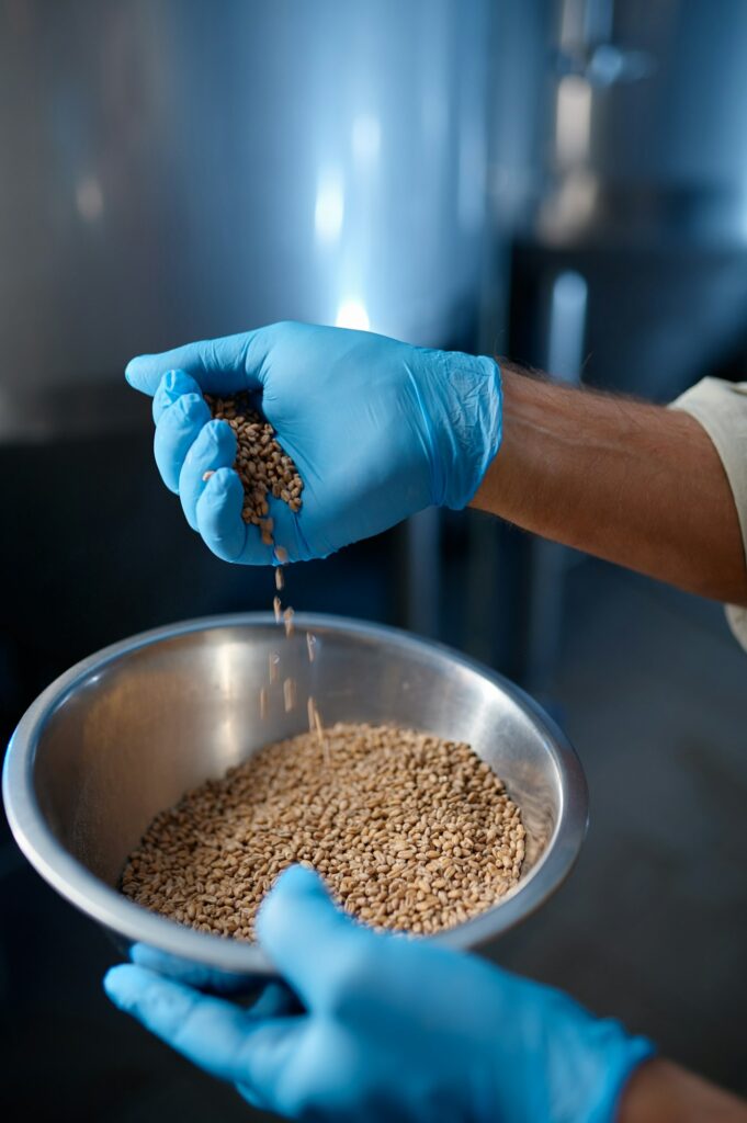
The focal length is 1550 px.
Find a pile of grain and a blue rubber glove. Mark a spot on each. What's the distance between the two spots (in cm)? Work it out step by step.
Pile of grain: pixel (337, 826), depth: about 67.5 cm
Blue rubber glove: pixel (328, 428), depth: about 67.1 cm
Difference in the image plane: about 17.3 cm
Depth difference = 67.5 - 67.1 = 0.4 cm
Straight-line distance = sqrt(difference in the image plane^2 + depth difference^2) = sqrt(17.3^2 + 0.4^2) = 17.3 cm
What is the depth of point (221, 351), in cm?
66.6
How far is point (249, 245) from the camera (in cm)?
73.6
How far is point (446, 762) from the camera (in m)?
0.699
